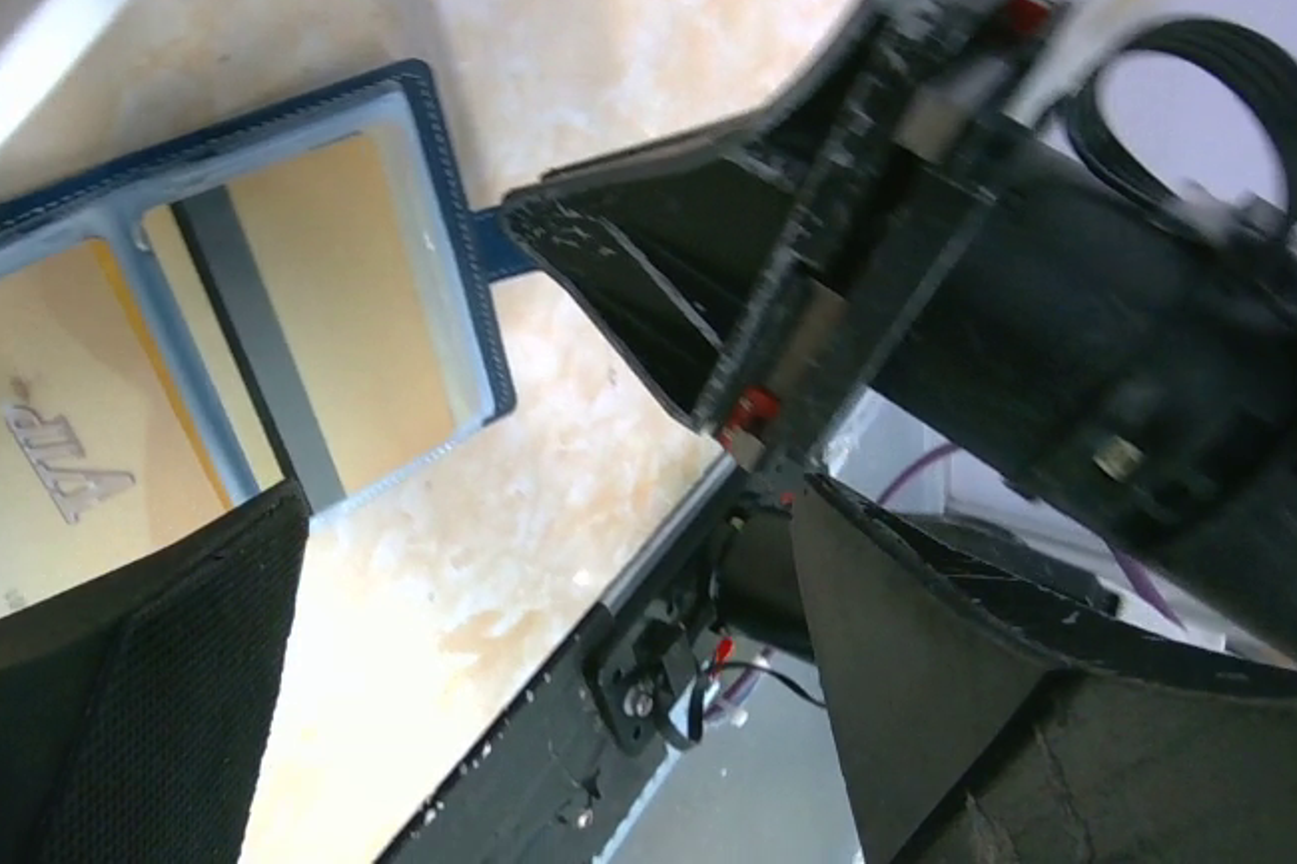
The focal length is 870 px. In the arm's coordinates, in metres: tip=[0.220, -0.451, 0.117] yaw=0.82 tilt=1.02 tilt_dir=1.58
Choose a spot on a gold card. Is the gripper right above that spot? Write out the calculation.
Gold card: at (2, 404)
Where the gripper would land: (263, 405)
Offset right in the image ≈ -0.054 m
Offset up in the image ≈ 0.011 m
Image right, in the arm's axes = (cos(yaw), sin(yaw)) = (cos(0.82), sin(0.82)) = (0.682, 0.731)
Image up, in the arm's axes = (-sin(yaw), cos(yaw)) = (-0.731, 0.682)
Move = offset right * image right + offset up * image up = -0.054 * (0.682, 0.731) + 0.011 * (-0.731, 0.682) = (-0.045, -0.032) m
Target = tip + move = (0.220, -0.451) + (-0.045, -0.032) = (0.175, -0.483) m
Length of the move = sqrt((-0.045)^2 + (-0.032)^2) = 0.055 m
Lined up (within 0.02 m)? 0.055 >= 0.02, so no
